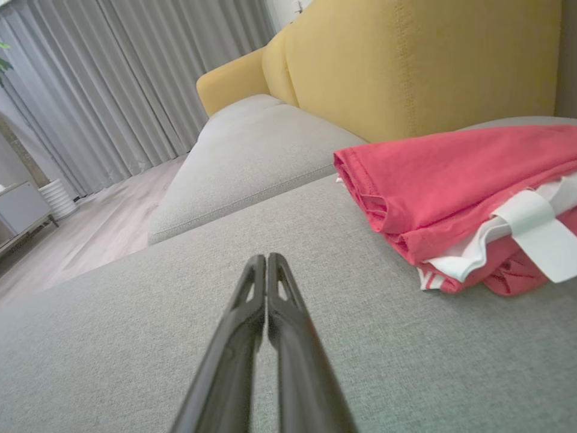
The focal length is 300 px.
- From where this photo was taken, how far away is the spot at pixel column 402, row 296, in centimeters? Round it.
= 21
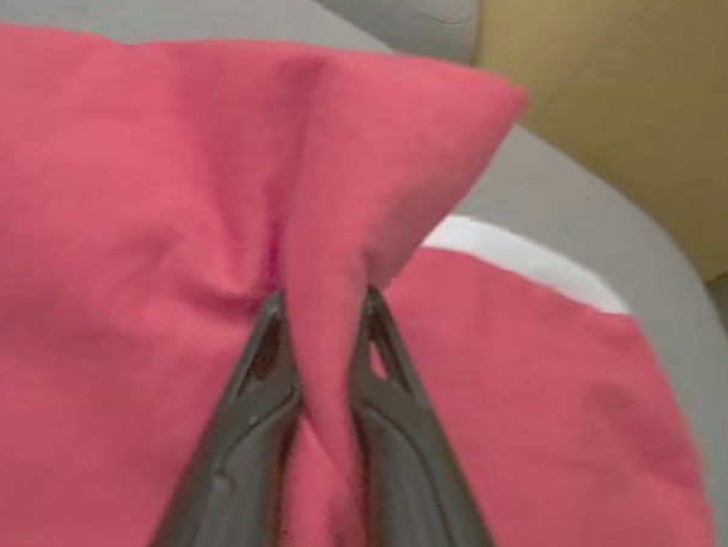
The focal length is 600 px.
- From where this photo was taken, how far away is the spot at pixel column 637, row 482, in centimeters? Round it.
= 20
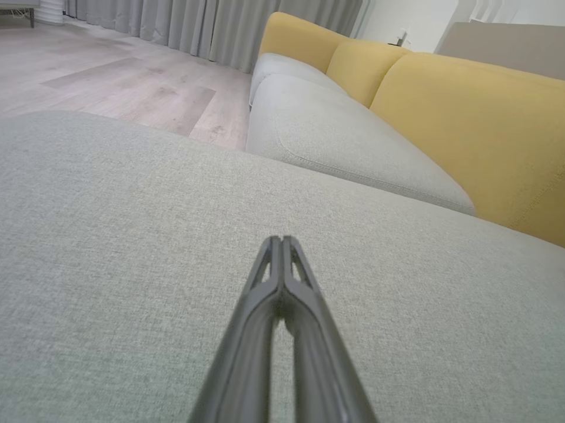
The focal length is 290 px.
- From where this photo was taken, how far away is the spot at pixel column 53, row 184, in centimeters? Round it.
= 22
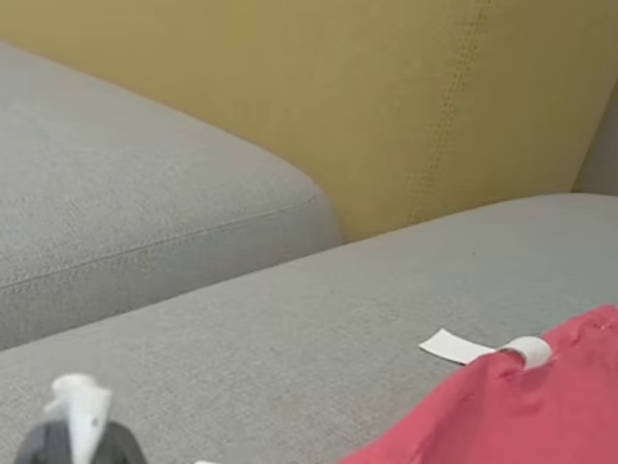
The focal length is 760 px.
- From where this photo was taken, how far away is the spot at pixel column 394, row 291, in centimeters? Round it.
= 47
